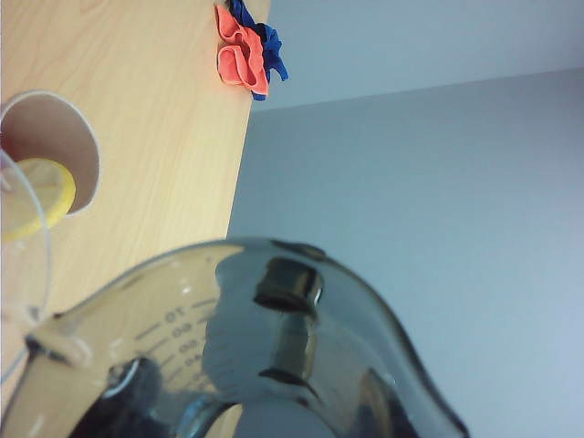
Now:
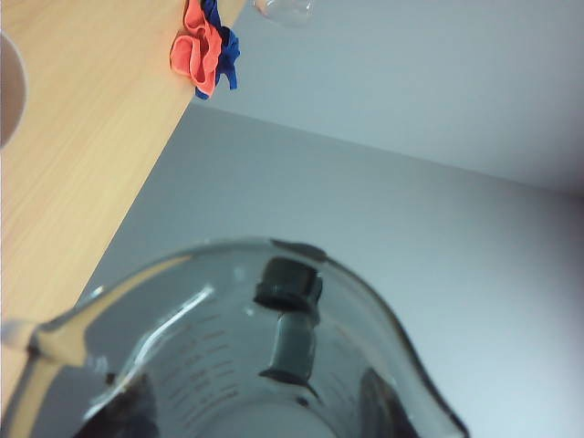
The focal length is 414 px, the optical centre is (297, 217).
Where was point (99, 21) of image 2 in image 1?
[146, 63]
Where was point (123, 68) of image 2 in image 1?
[181, 98]
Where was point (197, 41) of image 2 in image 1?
[238, 47]
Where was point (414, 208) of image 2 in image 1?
[516, 132]
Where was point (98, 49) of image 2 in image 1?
[153, 89]
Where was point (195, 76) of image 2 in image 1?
[247, 81]
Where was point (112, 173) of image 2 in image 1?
[203, 196]
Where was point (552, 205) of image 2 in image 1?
out of view
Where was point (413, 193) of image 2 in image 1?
[511, 117]
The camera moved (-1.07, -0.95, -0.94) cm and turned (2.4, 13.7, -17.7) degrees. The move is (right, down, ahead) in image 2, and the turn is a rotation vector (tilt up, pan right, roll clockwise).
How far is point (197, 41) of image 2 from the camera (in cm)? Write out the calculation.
In image 1: (238, 47)
Lens distortion: small
Corrected for the turn = (238, 47) rotated by (-2.4, -13.7, 17.7) degrees = (191, 33)
Disparity in y = 33 − 41 = -8 px, too small to triangulate
Depth by eye ≈ 71.2 cm
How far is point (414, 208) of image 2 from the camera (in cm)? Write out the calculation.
In image 1: (516, 132)
Lens distortion: small
Corrected for the turn = (516, 132) rotated by (-2.4, -13.7, 17.7) degrees = (413, 206)
Disparity in y = 206 − 208 = -2 px, too small to triangulate
Depth by eye ≈ 200.6 cm
